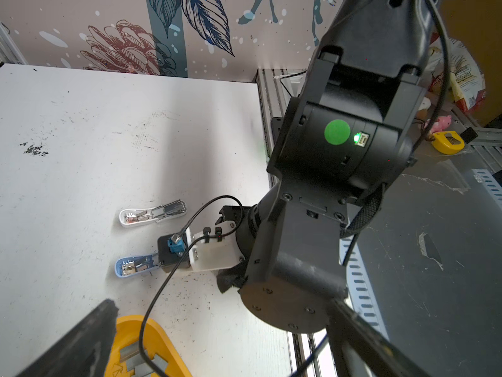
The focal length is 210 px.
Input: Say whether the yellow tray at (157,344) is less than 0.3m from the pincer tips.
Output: yes
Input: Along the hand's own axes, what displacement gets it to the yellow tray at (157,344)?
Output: left: 0.075m, down: 0.190m, forward: 0.091m
